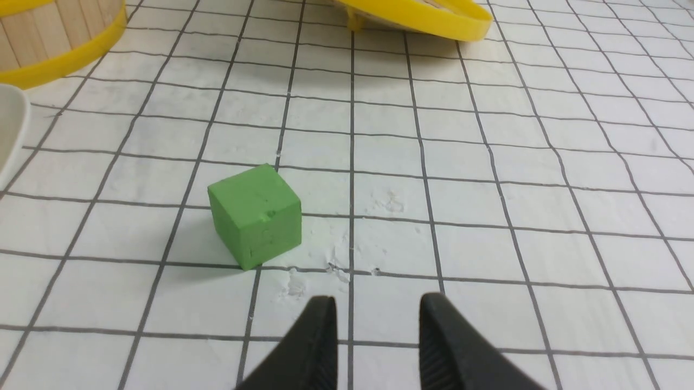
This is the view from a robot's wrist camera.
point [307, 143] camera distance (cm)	33.0
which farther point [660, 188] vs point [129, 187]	point [660, 188]
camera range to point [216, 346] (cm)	22.1
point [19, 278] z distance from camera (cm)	23.6
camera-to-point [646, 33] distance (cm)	50.9
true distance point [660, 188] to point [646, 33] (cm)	25.9
